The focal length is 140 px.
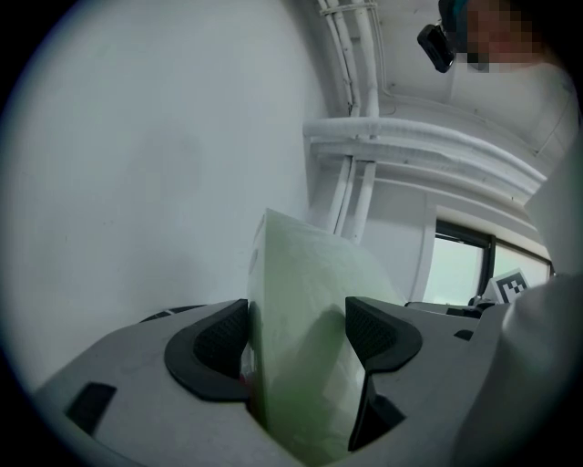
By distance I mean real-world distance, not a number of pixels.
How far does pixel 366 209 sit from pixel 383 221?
9.98 inches

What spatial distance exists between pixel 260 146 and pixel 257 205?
303 mm

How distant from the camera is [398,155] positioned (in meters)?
0.74

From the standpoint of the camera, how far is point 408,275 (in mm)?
823

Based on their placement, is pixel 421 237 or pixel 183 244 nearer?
pixel 183 244

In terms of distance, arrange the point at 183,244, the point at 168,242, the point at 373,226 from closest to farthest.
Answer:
1. the point at 168,242
2. the point at 183,244
3. the point at 373,226

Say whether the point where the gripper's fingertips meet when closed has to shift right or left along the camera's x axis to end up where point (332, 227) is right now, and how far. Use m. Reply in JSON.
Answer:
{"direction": "right", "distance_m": 0.261}

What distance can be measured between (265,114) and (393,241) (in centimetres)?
118.9

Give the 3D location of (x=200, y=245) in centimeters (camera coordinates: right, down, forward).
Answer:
(-36.6, 5.1, 48.4)

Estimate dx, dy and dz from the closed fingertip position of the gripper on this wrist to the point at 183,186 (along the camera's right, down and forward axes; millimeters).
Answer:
(-375, -209, 265)

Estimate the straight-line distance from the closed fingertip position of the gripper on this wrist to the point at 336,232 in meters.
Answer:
0.86

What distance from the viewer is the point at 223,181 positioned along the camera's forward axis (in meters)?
0.50

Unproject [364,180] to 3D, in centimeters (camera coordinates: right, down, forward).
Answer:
(53.1, -39.4, 92.0)

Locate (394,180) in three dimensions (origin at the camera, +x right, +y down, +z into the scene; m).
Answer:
(0.886, -0.463, 1.001)

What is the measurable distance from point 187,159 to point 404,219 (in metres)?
1.36

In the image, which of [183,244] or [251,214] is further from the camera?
[251,214]

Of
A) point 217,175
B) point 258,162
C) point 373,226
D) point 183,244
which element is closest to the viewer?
point 183,244

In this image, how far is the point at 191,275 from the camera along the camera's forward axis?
1.526 ft

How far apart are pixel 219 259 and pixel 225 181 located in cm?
34.0

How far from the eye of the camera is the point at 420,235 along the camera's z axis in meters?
0.84

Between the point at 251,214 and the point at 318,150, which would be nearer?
the point at 251,214

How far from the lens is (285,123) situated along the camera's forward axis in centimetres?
70.3

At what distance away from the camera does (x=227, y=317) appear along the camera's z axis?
0.07 metres

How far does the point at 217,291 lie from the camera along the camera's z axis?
588 mm

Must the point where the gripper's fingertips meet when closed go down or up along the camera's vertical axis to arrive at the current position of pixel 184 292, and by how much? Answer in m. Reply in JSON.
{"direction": "down", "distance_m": 0.185}

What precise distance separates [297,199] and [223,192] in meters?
0.62

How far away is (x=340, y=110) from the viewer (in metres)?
1.21
